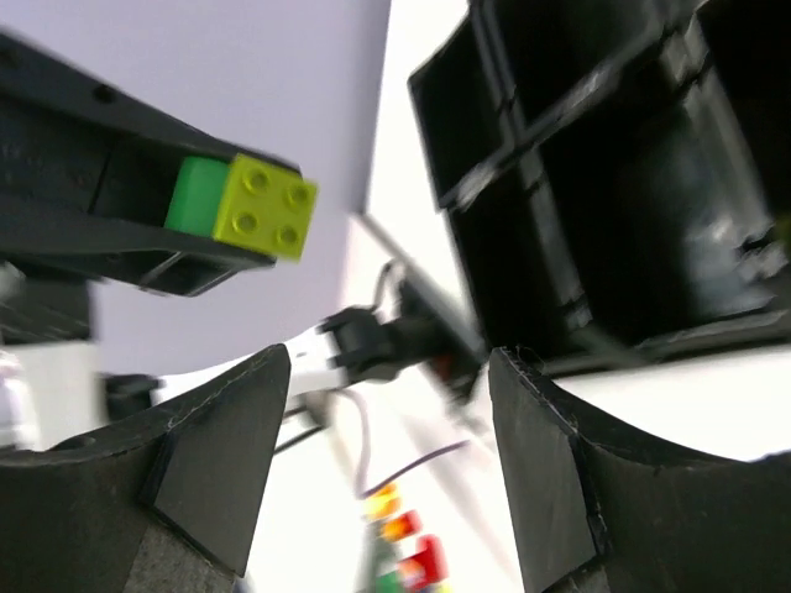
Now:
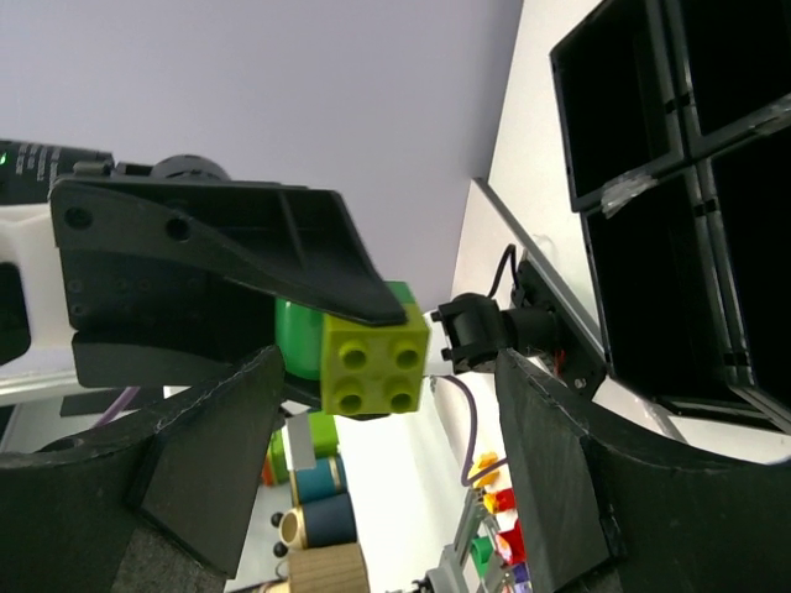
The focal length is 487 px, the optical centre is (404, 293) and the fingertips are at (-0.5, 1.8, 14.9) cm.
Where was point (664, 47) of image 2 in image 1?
[491, 63]
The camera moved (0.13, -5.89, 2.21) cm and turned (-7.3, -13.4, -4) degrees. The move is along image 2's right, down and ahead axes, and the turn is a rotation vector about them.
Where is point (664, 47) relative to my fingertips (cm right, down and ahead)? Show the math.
Same point in image 1: (491, 63)
Lens distortion: small
Without the rotation = (491, 63) rotated by (7.3, 13.4, 4) degrees = (650, -29)
Shift in y = -29 - 47 = -76 px
Pixels from centre = -29 - 293 = -322 px
Depth = (focal length * move down - pixels from centre * move ahead) / shift = (487 * (-5.89) - (-322) * 2.21) / (-76) = (-2868.43 - (-711.62)) / (-76) = -2156.81 / (-76) = 28.4 cm
Right of the camera: about 15.4 cm
Down from the camera: about -14.6 cm
From the fingertips = (right, down, depth) - fingertips = (15.4, -14.6, 28.4) - (-0.5, 1.8, 14.9) = (15.9, -16.4, 13.5) cm
Would closing now pinch that exact spot? no
